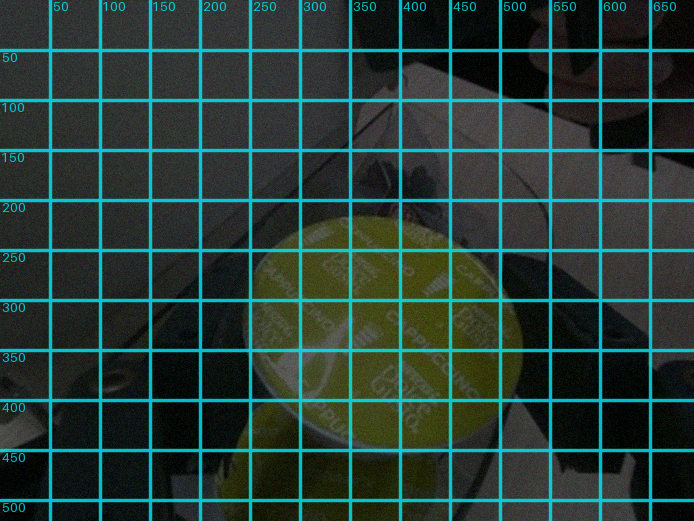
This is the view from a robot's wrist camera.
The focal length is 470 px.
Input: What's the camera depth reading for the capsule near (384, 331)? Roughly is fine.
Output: About 7 cm from the camera.
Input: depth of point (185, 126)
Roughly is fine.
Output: Its depth is about 10 cm.
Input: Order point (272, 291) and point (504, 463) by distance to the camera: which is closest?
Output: Point (272, 291) is nearer the lens.
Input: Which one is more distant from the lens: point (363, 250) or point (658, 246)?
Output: It's point (658, 246).
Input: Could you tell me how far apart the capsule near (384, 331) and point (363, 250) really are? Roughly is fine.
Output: My estimate is 2 cm.
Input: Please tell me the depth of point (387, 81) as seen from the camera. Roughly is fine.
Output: 18 cm or so.
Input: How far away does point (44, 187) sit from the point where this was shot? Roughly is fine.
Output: Roughly 7 cm from the viewpoint.
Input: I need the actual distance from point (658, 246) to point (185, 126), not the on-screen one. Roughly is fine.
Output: Close to 36 cm.
